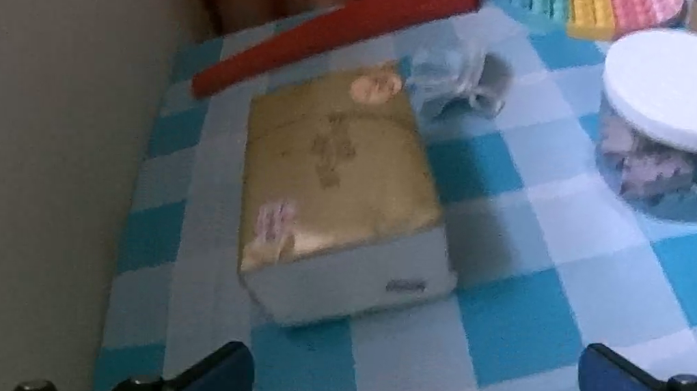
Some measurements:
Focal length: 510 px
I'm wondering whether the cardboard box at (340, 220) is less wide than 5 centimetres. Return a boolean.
false
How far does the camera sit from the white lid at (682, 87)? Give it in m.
It's about 0.237 metres away.
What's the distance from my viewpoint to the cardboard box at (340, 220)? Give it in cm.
About 22.3 centimetres from the camera.
